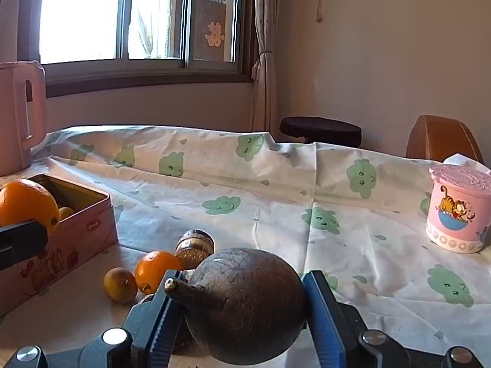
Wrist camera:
Prompt: Quick one: is the brown fruit near (246, 303) under 2 cm wide?
Response: no

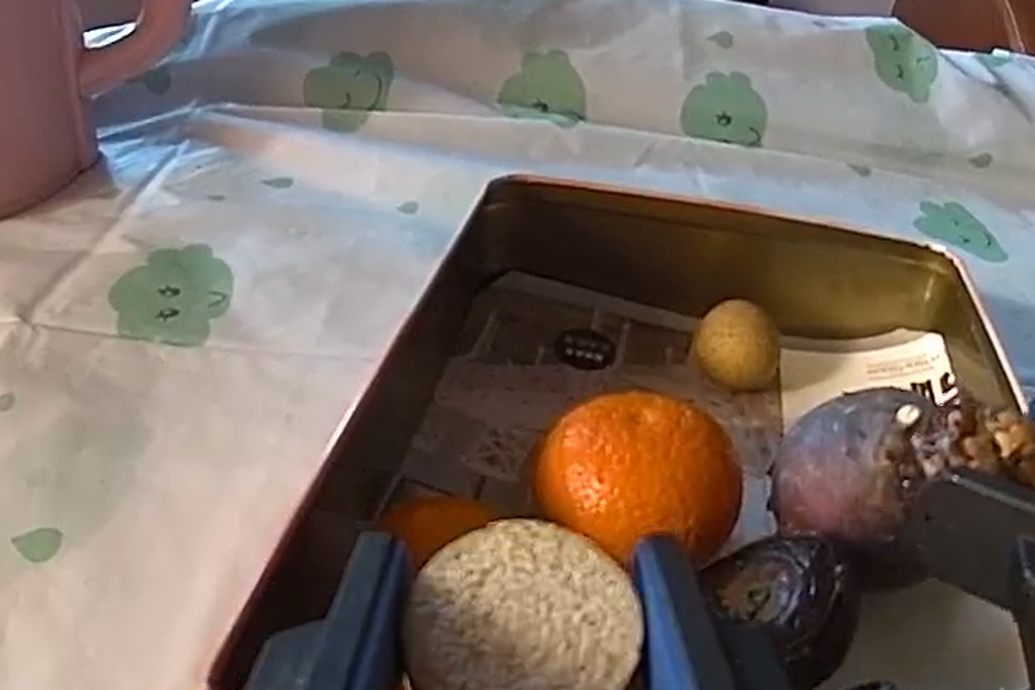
Prompt: Quick one: is the small yellow fruit near (736, 342) under 1 cm wide?
Response: no

